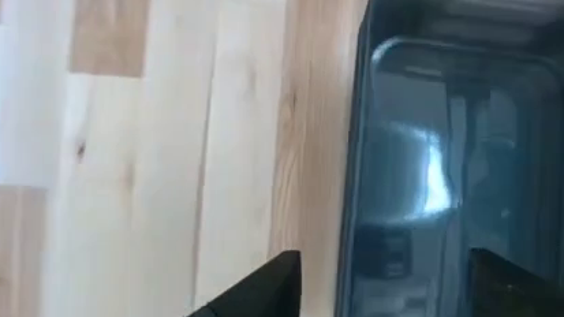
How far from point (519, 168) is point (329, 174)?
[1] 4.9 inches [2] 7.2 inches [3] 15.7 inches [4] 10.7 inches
1
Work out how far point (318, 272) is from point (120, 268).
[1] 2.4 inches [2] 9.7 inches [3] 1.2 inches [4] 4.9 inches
4
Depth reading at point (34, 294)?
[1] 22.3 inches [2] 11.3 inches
2
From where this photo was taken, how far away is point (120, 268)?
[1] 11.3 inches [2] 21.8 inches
1
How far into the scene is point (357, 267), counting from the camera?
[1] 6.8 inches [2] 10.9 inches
2
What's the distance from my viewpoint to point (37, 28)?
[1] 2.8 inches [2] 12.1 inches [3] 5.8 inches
2
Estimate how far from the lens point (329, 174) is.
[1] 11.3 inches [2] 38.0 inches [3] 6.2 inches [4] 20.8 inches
1
